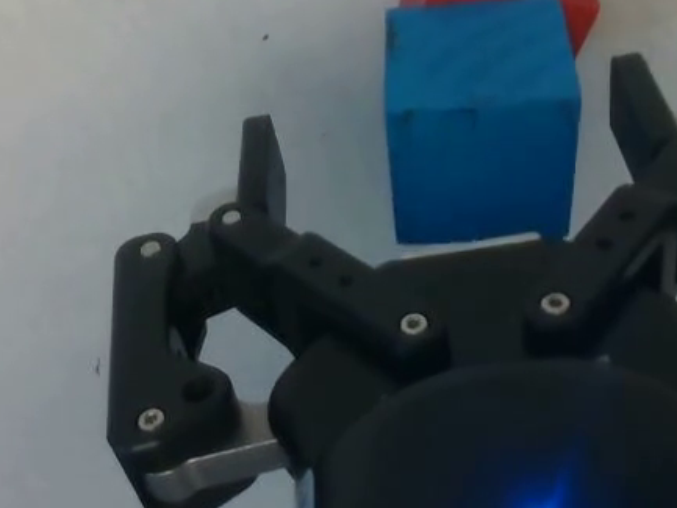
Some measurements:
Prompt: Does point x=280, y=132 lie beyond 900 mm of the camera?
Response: no

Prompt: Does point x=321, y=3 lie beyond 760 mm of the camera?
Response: no

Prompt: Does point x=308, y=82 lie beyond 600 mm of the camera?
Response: no

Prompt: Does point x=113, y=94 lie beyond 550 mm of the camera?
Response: no

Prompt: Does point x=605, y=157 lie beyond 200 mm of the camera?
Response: yes

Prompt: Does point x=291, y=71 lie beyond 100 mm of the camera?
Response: yes

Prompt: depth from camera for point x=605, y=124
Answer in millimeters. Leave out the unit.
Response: 361

